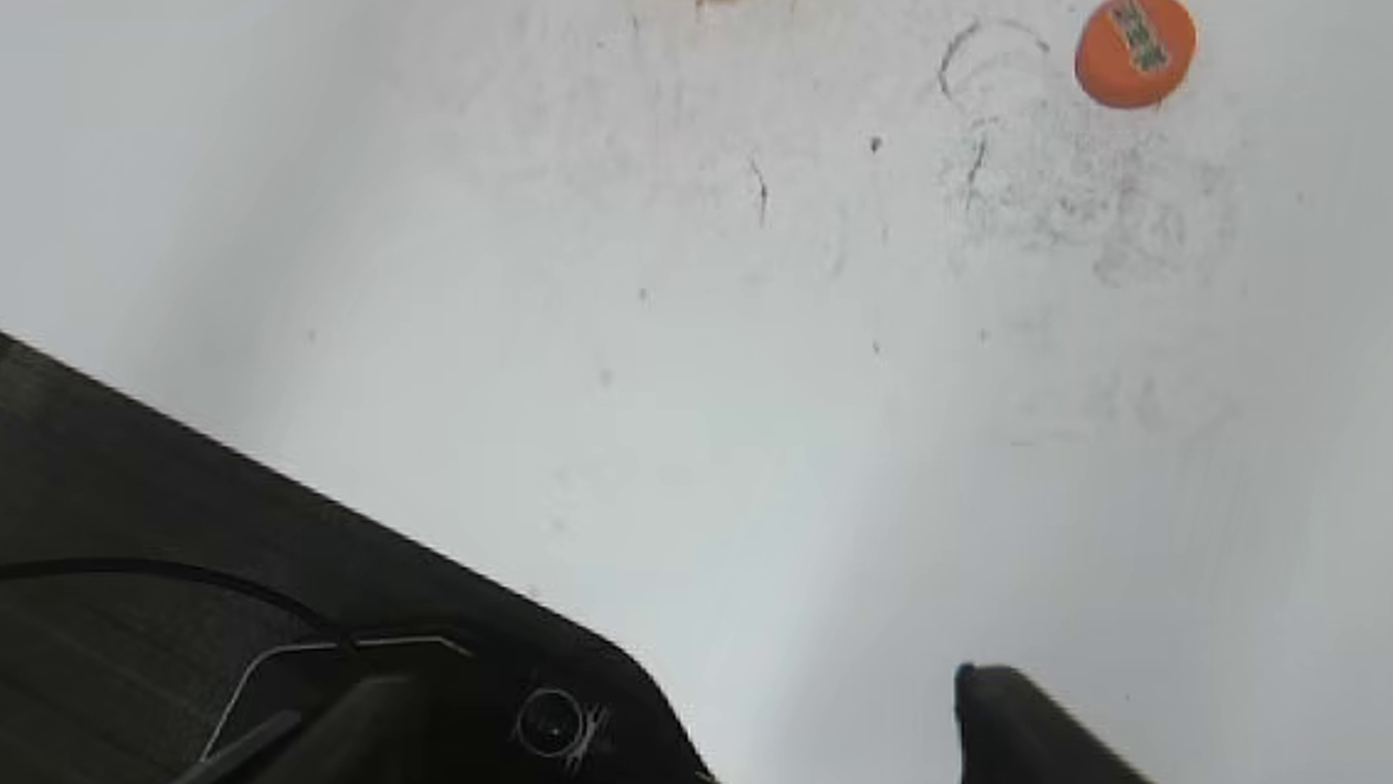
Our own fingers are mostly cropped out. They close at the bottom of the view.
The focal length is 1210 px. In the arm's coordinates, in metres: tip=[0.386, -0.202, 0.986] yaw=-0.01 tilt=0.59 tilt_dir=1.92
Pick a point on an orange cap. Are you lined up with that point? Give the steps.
Orange cap: pixel (1135, 48)
Spot straight below the gripper: (857, 708)
Error right in the picture ≈ 0.076 m
Error up in the picture ≈ 0.170 m
Picture right, in the arm's axes = (cos(yaw), sin(yaw)) = (cos(-0.01), sin(-0.01)) = (1.000, -0.010)
Picture up, in the arm's axes = (-sin(yaw), cos(yaw)) = (0.010, 1.000)
Move = error right × picture right + error up × picture up = 0.076 × (1.000, -0.010) + 0.170 × (0.010, 1.000) = (0.078, 0.169) m
New position = tip + move = (0.386, -0.202) + (0.078, 0.169) = (0.464, -0.033) m
Distance to move = √(0.078² + 0.169²) = 0.186 m
Lined up (within 0.02 m)? 0.186 ≥ 0.02, so no
